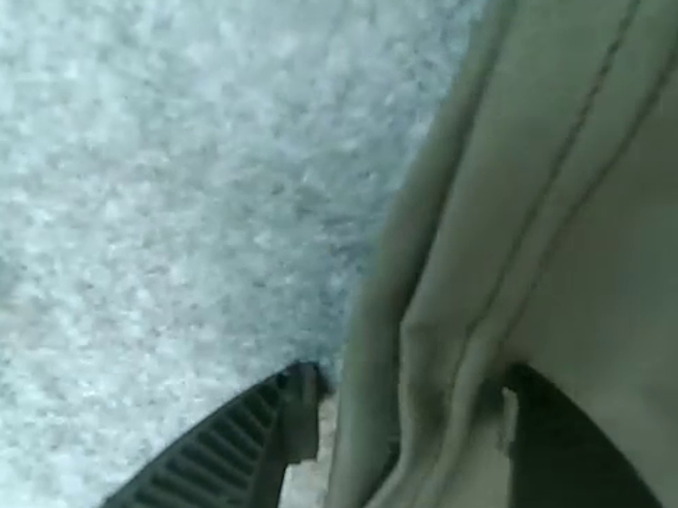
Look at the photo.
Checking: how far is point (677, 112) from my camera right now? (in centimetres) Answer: about 12.1 cm
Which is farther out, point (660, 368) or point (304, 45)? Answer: point (660, 368)
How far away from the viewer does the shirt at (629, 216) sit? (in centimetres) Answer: about 13.1 cm
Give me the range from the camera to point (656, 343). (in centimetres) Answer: about 14.2 cm
